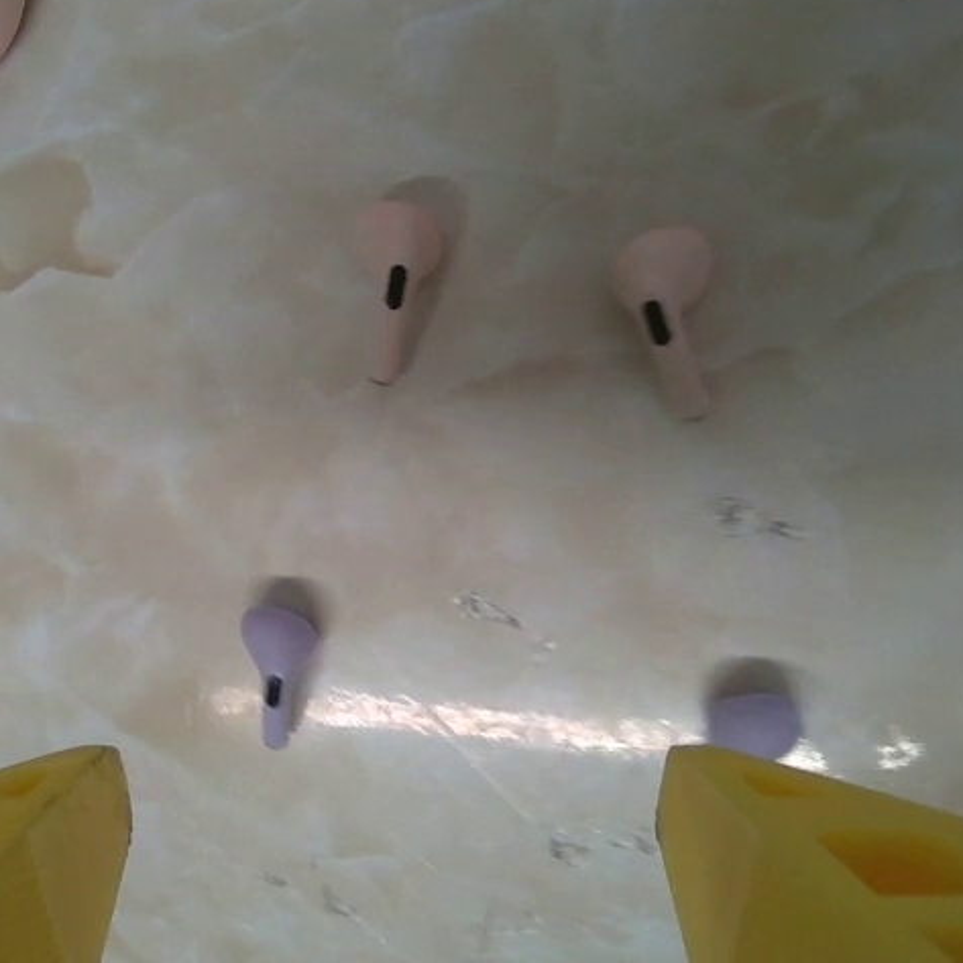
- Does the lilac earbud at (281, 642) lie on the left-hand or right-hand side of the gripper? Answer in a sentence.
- The lilac earbud at (281, 642) lies to the gripper's left.
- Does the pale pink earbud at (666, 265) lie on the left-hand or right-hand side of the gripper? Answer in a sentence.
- The pale pink earbud at (666, 265) lies to the gripper's right.
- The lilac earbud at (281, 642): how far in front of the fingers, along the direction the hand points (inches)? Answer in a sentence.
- Projected onto the approach axis, the distance from the fingertips to the lilac earbud at (281, 642) comes to 2.6 inches.
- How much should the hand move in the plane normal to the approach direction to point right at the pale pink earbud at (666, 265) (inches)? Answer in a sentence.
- The in-plane displacement from the gripper axis to the pale pink earbud at (666, 265) amounts to 1.8 inches to the right and 1.8 inches up.
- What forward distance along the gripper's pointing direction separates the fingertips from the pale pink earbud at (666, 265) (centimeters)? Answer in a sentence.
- The pale pink earbud at (666, 265) lies ahead of the gripper tips, along the gripper axis, by 6.8 centimeters.
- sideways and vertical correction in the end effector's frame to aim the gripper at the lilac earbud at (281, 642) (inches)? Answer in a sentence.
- To center the lilac earbud at (281, 642) on the tool axis, the gripper moves 0.9 inches to the left and 1.1 inches down.
